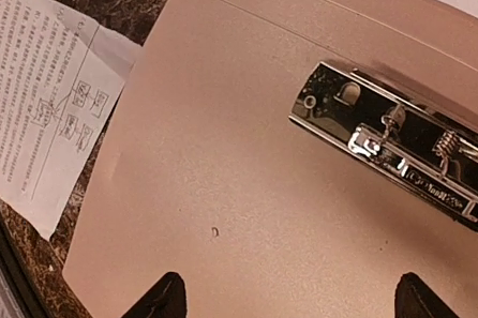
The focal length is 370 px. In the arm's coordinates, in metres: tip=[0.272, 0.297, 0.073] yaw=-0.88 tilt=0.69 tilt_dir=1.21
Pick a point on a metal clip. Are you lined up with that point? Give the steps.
Metal clip: at (418, 151)
Going straight down, the gripper lands at: (345, 247)
Offset right in the picture ≈ 0.032 m
Offset up in the picture ≈ 0.040 m
Picture right, in the arm's axes = (cos(yaw), sin(yaw)) = (cos(-0.88), sin(-0.88)) = (0.637, -0.771)
Picture up, in the arm's axes = (-sin(yaw), cos(yaw)) = (0.771, 0.637)
Move = offset right × picture right + offset up × picture up = 0.032 × (0.637, -0.771) + 0.040 × (0.771, 0.637) = (0.051, 0.001) m
Target = tip + move = (0.272, 0.297) + (0.051, 0.001) = (0.323, 0.298) m
Distance to move = √(0.051² + 0.001²) = 0.051 m
Lined up (within 0.02 m)? 0.051 ≥ 0.02, so no
